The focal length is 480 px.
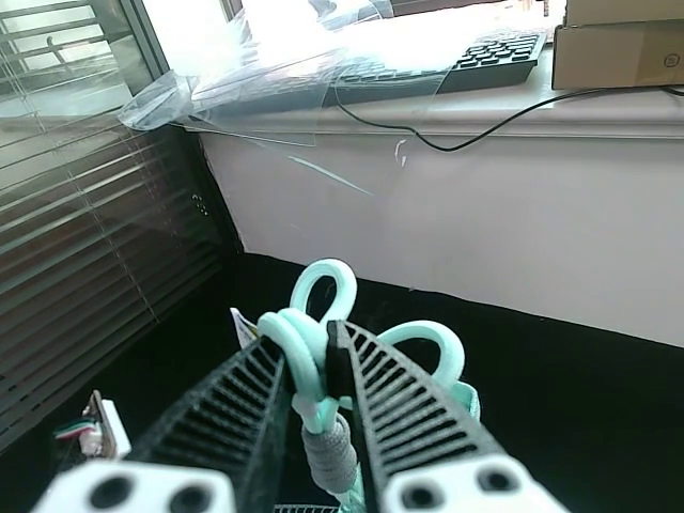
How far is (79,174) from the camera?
0.649 m

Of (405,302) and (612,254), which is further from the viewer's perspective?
(405,302)

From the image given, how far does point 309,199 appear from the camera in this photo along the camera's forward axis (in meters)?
0.693

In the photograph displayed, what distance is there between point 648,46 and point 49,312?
0.731m

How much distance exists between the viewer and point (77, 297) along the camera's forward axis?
0.674 m

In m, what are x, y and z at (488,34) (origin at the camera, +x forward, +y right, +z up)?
(0.545, 0.152, 0.250)

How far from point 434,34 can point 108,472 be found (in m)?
0.624

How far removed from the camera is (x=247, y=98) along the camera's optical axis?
1.902 feet

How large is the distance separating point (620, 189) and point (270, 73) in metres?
0.419

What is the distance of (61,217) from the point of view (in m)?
0.639

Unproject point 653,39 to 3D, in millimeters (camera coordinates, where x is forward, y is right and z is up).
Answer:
(362, 226, 164)

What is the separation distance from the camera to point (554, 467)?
0.439 m

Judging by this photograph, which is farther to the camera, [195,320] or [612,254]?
[195,320]

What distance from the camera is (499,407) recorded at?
505mm

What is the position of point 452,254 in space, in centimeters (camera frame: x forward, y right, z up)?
(61.8, 12.6, 0.2)

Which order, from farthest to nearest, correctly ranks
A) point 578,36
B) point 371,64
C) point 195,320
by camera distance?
point 195,320, point 371,64, point 578,36

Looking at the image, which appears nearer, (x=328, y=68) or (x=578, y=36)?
(x=578, y=36)

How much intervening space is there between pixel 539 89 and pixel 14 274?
2.101 feet

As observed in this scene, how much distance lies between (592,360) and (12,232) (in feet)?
2.301

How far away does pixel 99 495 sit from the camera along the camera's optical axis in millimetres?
71

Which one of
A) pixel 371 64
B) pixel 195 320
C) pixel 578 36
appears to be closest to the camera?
pixel 578 36

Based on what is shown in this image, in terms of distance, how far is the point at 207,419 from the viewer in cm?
9.3

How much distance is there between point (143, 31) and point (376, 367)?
0.704 meters
